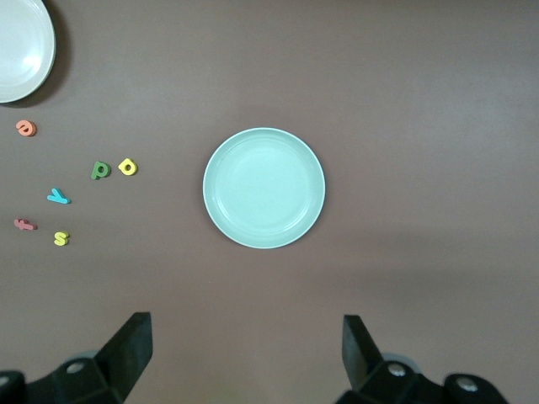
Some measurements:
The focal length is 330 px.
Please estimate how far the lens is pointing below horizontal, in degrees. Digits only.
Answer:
81
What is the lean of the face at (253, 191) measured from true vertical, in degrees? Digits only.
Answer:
89
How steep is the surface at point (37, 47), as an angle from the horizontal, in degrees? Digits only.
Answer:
9
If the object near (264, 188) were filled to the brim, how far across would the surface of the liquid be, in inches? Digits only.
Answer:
7.4
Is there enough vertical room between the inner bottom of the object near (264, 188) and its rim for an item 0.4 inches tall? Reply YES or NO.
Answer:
YES
